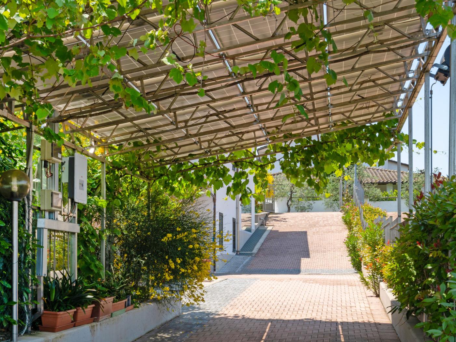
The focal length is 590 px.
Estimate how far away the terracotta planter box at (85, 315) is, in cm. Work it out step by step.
Edges: (79, 306), (79, 326)
Actual span ≈ 25.1 cm
Apparent span = 326 − 306 = 20 px
Distance from the camera = focal length × actual span ÷ apparent span = 590 × 25.1 ÷ 20 = 740.5 cm
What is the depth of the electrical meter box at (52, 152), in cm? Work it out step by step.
Edges: (42, 138), (60, 162)
Actual span ≈ 39.4 cm
Apparent span = √((60 − 42)² + (162 − 138)²) = 30 px
Distance from the camera = focal length × actual span ÷ apparent span = 590 × 39.4 ÷ 30 = 774.9 cm
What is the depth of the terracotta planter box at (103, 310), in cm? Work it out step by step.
Edges: (103, 298), (103, 319)
Actual span ≈ 29.6 cm
Apparent span = 319 − 298 = 21 px
Distance from the camera = focal length × actual span ÷ apparent span = 590 × 29.6 ÷ 21 = 831.6 cm
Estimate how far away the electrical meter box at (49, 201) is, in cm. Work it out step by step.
Edges: (39, 200), (62, 200)
Actual span ≈ 28.3 cm
Apparent span = 62 − 39 = 23 px
Distance from the camera = focal length × actual span ÷ apparent span = 590 × 28.3 ÷ 23 = 726.0 cm
